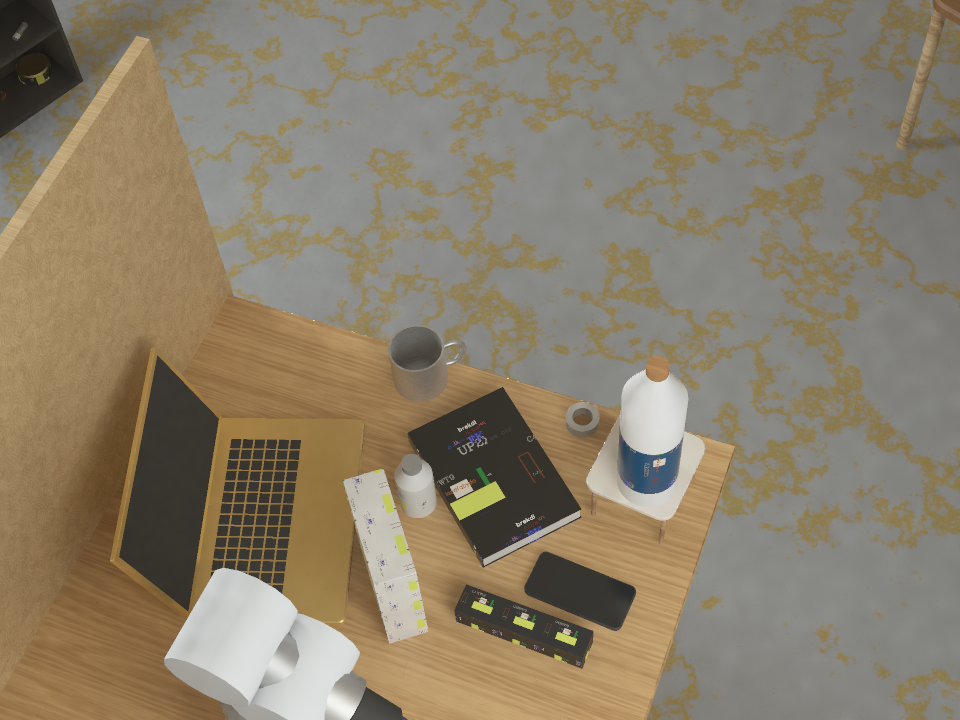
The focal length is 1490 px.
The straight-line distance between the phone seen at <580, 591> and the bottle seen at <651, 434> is 0.3 meters.
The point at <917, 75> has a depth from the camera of 3.2 meters.
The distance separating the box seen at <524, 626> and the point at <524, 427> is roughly 0.3 meters.
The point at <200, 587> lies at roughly 2.2 meters from the camera.
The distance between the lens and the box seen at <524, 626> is 2.1 meters.
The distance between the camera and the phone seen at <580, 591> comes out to 2.2 meters.
